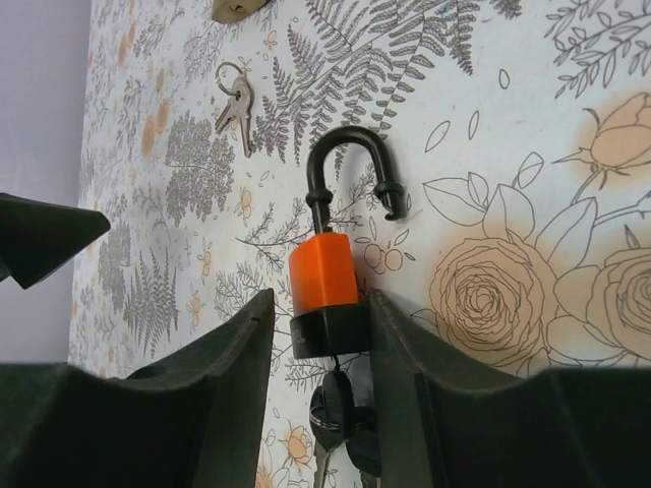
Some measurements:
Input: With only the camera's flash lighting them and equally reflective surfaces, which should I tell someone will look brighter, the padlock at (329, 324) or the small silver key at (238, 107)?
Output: the padlock
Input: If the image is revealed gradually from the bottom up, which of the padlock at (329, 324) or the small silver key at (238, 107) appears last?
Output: the small silver key
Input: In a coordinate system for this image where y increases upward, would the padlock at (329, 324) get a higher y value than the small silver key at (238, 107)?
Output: no
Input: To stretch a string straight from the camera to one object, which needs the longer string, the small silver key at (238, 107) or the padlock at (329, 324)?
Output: the small silver key
